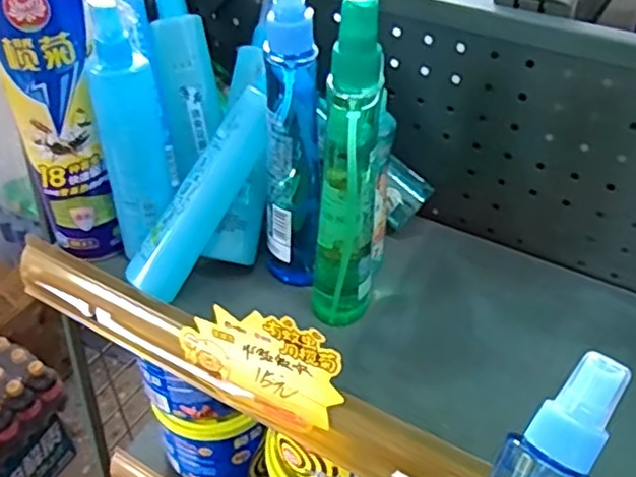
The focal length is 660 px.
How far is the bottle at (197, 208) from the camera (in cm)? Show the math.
Endpoints: (266, 96), (140, 291)
Actual span ≈ 16.9 cm
Span in pixels = √((266 - 140)² + (291 - 96)²) = 232 px
Distance from the camera = focal length × actual span / span in pixels = 660 × 16.9 / 232 = 48.1 cm
